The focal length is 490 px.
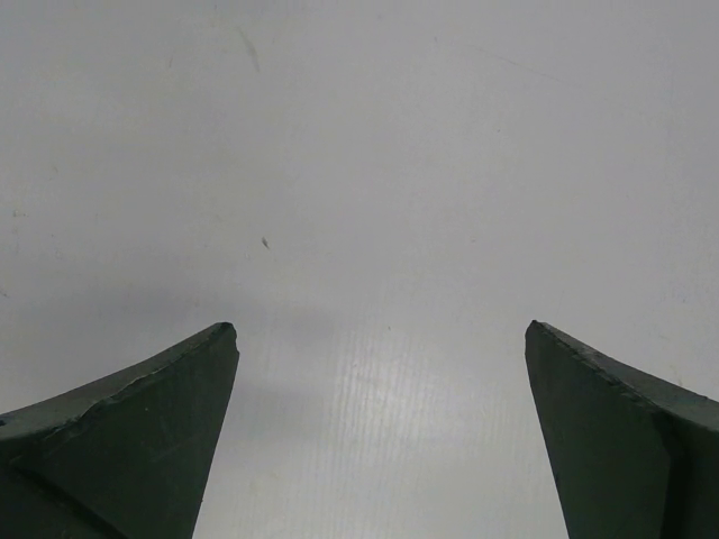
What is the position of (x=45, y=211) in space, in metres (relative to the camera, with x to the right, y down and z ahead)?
(-0.161, -0.030, 0.260)

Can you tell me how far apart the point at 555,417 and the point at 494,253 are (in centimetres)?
21.3

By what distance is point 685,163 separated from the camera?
382 millimetres

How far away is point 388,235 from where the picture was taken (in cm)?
30.6

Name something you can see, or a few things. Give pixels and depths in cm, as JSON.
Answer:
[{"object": "bare table", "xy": [378, 135], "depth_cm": 31.4}]

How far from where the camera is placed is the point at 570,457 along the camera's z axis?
0.11 m

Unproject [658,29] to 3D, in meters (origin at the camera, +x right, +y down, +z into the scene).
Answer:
(0.255, -0.204, 0.397)

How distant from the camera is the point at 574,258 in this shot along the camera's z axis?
339mm

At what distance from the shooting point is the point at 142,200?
272 mm

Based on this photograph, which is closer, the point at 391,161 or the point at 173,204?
the point at 173,204

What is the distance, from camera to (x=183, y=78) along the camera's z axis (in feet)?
0.95

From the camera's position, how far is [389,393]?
291 millimetres

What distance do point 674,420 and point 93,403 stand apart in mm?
96

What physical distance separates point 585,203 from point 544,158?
1.80 inches

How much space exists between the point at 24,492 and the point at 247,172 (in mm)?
242

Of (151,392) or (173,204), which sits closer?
(151,392)

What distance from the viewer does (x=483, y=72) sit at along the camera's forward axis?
343 mm

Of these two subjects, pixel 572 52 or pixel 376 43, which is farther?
pixel 572 52
